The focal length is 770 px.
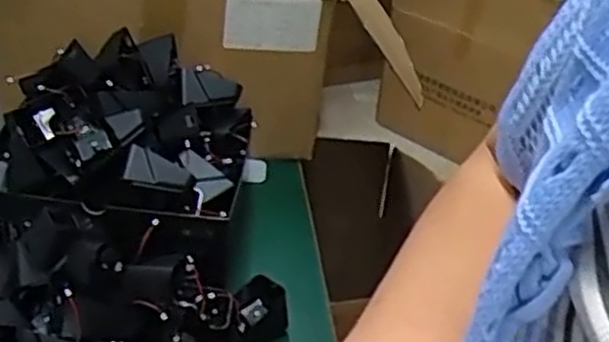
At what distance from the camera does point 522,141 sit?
0.313 metres

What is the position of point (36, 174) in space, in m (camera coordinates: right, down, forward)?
(-0.237, 0.004, 0.670)

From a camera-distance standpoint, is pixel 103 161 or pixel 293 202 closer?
pixel 103 161

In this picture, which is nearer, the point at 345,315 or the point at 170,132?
the point at 170,132

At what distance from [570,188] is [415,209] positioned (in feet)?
3.862

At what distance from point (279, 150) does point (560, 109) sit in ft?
2.180

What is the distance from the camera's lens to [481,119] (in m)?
2.363

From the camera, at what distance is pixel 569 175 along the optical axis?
19.5 cm

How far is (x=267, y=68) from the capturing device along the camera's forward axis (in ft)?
2.728

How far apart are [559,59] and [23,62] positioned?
0.674 m

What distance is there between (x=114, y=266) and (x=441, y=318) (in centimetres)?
40.5

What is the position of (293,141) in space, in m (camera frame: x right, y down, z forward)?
(-0.013, -0.034, 0.887)

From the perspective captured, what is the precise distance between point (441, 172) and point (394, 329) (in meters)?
2.252

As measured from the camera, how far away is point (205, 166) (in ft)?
2.345

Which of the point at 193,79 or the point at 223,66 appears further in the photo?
the point at 223,66

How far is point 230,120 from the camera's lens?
78.5 centimetres

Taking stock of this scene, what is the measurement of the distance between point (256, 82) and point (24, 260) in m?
0.328

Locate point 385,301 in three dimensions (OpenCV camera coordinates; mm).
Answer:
(29, 47, 282)

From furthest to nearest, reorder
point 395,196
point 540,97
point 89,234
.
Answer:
point 395,196 > point 89,234 > point 540,97

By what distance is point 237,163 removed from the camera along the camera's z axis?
75.7cm

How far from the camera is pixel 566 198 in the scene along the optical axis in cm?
19.6

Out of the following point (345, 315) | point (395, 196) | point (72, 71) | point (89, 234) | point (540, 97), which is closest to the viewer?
point (540, 97)

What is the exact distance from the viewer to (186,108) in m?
0.740
